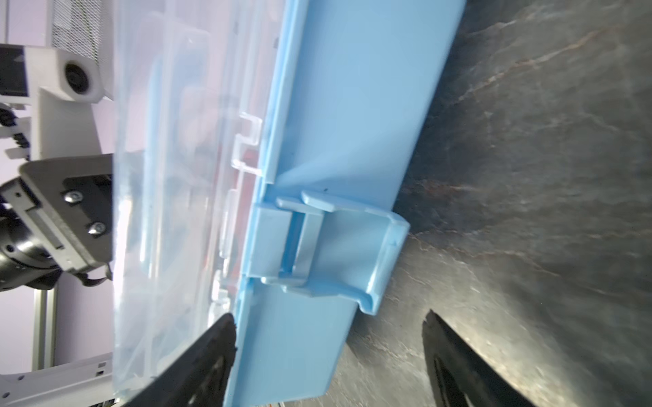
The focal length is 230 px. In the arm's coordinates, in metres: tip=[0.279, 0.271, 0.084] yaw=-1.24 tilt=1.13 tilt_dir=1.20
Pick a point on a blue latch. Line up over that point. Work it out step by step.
Blue latch: at (327, 243)
Where the gripper would land: (435, 304)
Offset right in the picture ~ 0.001 m
Offset up in the picture ~ 0.033 m
Picture right, in the arm's axes = (cos(yaw), sin(yaw)) = (cos(-1.24), sin(-1.24)) = (0.325, -0.946)
Picture up, in the arm's axes = (-sin(yaw), cos(yaw)) = (0.946, 0.325)
Move = offset right * picture right + offset up * picture up = 0.001 * (0.325, -0.946) + 0.033 * (0.946, 0.325) = (0.032, 0.010) m
Target = tip + move = (0.279, 0.271) + (0.032, 0.010) = (0.311, 0.281) m
Length of the move = sqrt(0.032**2 + 0.010**2) = 0.034 m
Already lined up (within 0.02 m)? 0.034 >= 0.02, so no
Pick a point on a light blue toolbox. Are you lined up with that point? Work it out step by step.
Light blue toolbox: at (272, 99)
Where the gripper would land: (435, 304)
Offset right in the picture ~ 0.011 m, after correcting for the viewing angle (in raw pixels, the point is left of the landing spot)
Offset up in the picture ~ 0.081 m
Picture right, in the arm's axes = (cos(yaw), sin(yaw)) = (cos(-1.24), sin(-1.24)) = (0.325, -0.946)
Picture up, in the arm's axes = (-sin(yaw), cos(yaw)) = (0.946, 0.325)
Move = offset right * picture right + offset up * picture up = 0.011 * (0.325, -0.946) + 0.081 * (0.946, 0.325) = (0.080, 0.016) m
Target = tip + move = (0.279, 0.271) + (0.080, 0.016) = (0.359, 0.287) m
Length of the move = sqrt(0.080**2 + 0.016**2) = 0.082 m
Lined up (within 0.02 m)? 0.082 >= 0.02, so no
